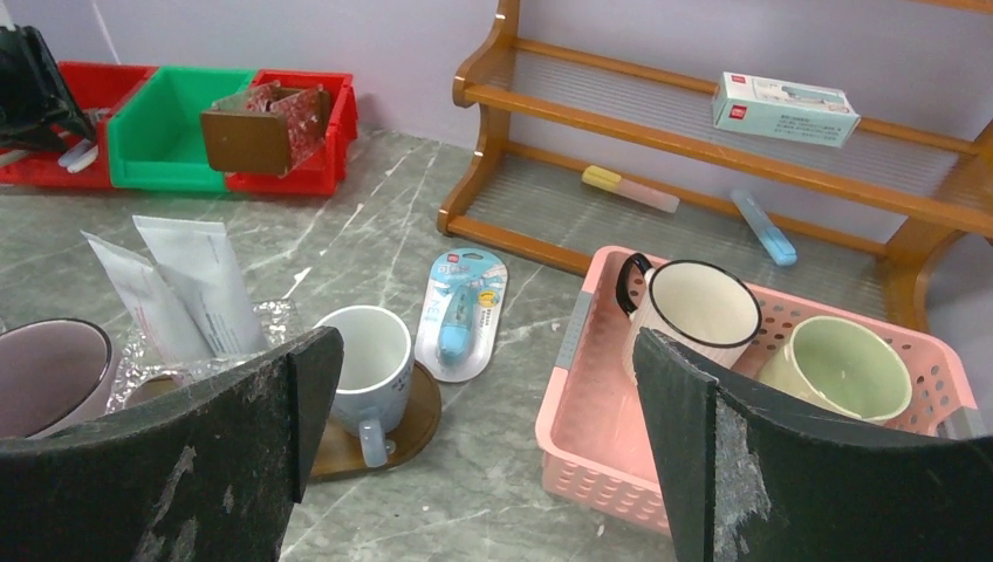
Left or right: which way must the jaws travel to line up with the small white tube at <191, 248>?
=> Left for the small white tube at <191, 248>.
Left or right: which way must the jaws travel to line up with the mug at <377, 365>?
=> Left for the mug at <377, 365>.
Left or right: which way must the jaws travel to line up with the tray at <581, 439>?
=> Right for the tray at <581, 439>.
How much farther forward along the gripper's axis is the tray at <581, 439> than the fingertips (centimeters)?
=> I'd say 8.4 centimeters.
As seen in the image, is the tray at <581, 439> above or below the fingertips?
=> The tray at <581, 439> appears below the fingertips in the image.
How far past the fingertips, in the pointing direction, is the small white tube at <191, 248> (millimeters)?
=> The small white tube at <191, 248> is 110 millimeters ahead.
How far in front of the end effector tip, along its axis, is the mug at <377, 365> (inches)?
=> 4.5 inches more.
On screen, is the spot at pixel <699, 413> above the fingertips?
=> No.
